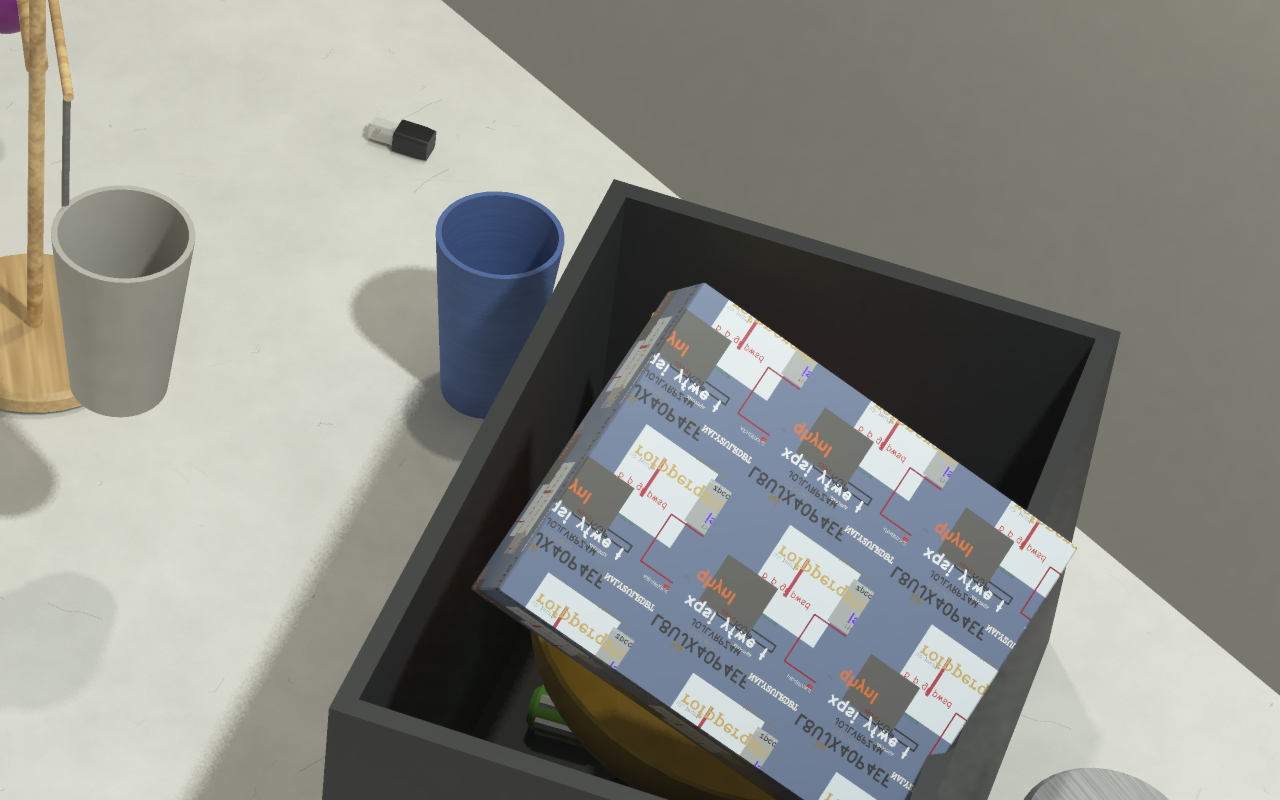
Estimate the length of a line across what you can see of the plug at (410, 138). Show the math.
Physical size ~ 4.0 cm
Edges: (370, 126), (434, 146)
Size in the image = sqrt((434 - 370)**2 + (146 - 126)**2) = 67 px
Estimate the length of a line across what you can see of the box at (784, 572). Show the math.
Physical size ~ 21.3 cm
Edges: (577, 429), (976, 704)
Size in the image = sqrt((976 - 577)**2 + (704 - 429)**2) = 485 px
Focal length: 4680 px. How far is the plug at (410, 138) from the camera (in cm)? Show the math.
Distance = focal length * physical size / size in the image = 4680 * 4.0 / 67 = 279.4 cm
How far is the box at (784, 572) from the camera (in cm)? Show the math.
Distance = focal length * physical size / size in the image = 4680 * 21.3 / 485 = 205.5 cm
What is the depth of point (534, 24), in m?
3.296
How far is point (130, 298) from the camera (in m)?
2.213
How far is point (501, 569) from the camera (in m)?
2.034
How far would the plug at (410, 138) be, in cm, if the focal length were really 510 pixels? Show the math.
Distance = focal length * physical size / size in the image = 510 * 4.0 / 67 = 30.4 cm
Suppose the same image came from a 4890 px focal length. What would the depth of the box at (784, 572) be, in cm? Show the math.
Distance = focal length * physical size / size in the image = 4890 * 21.3 / 485 = 214.8 cm
